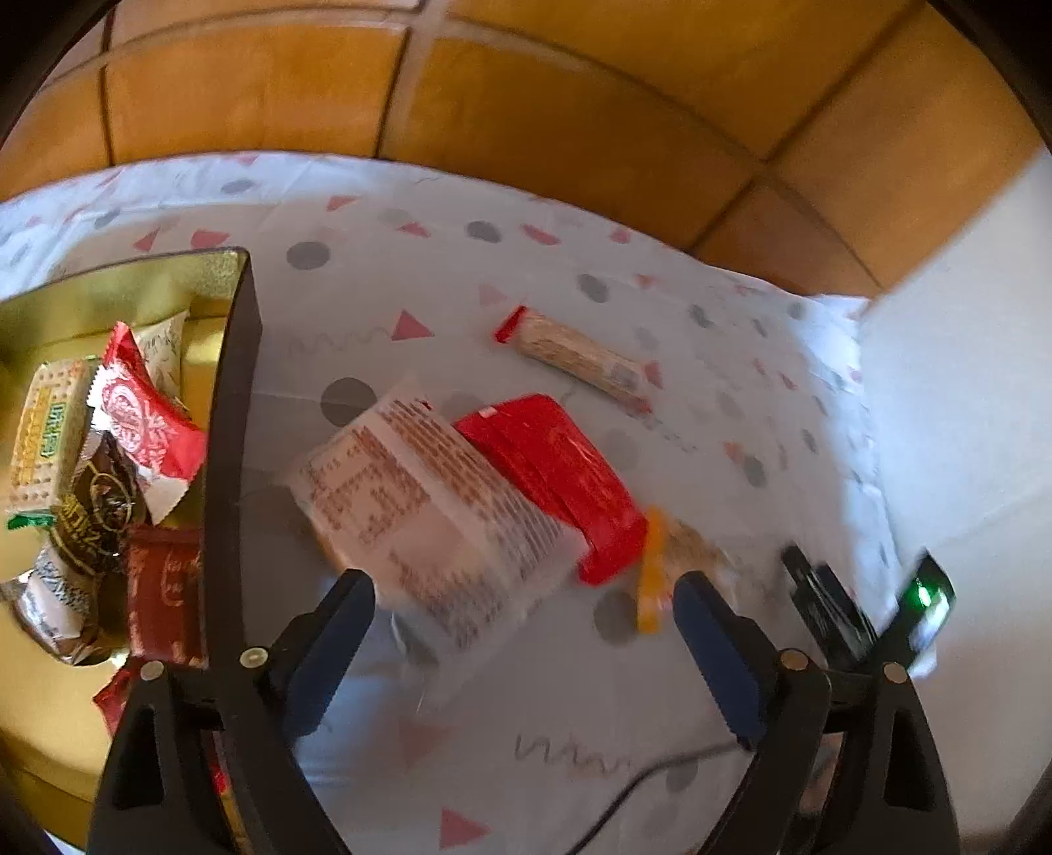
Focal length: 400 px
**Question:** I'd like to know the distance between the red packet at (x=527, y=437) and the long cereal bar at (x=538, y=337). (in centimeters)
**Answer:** 6.9cm

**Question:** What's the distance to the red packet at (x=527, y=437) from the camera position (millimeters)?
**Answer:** 220mm

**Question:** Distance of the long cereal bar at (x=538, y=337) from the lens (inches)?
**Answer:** 9.6in

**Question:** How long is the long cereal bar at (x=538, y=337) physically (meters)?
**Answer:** 0.103m

